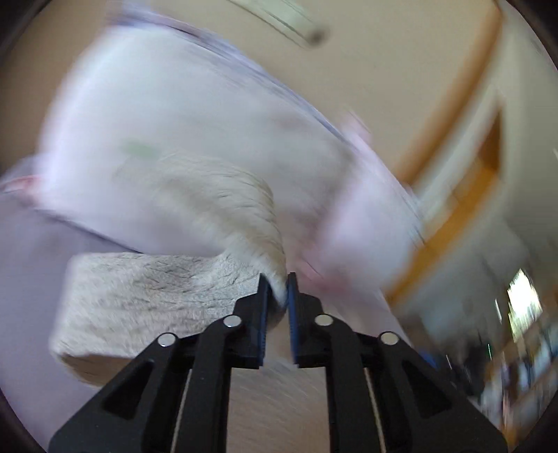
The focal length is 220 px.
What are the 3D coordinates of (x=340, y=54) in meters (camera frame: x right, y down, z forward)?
(0.135, -0.373, 0.328)

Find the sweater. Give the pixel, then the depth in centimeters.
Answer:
(146, 296), 14.0 centimeters

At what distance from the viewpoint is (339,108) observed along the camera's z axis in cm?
41.6

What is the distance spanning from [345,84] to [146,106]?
0.400 meters

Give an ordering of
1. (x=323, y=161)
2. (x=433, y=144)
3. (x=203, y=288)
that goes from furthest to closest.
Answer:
(x=433, y=144) > (x=323, y=161) > (x=203, y=288)

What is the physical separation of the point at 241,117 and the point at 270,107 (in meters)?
0.046

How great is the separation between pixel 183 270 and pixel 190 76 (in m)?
0.233

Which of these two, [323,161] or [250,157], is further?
[323,161]

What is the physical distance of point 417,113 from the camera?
1.509 feet

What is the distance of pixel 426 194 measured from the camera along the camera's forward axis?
0.683 m

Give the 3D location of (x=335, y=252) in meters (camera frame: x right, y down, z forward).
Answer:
(0.133, 0.051, 0.482)

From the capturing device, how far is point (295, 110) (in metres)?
0.285

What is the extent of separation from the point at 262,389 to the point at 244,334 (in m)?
0.204

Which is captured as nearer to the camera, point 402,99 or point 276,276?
point 276,276

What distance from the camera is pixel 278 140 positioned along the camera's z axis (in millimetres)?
289

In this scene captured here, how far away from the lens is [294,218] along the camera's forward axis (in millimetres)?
364

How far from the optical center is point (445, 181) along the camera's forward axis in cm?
67.1

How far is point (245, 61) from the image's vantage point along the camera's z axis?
0.240 m
